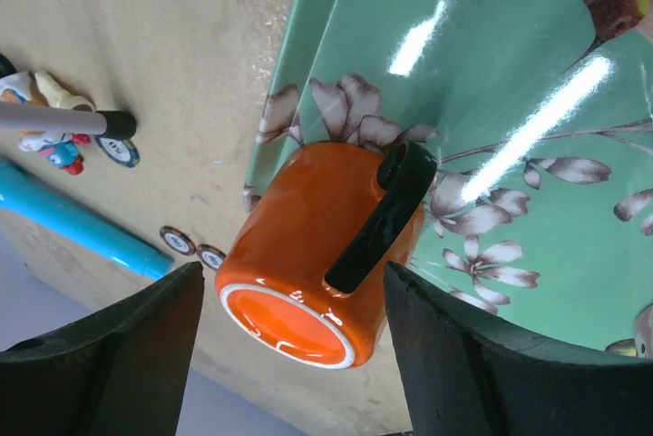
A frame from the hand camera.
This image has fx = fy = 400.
Measured perpendicular to the gripper's pointing axis, is the mug more than 2 cm away?
no

Is the direct distance between the black handle and the gripper's fingertips over 10 cm?
no

Which horizontal direction does the tray at (521,181) take toward the black handle in this image, right or left?
left

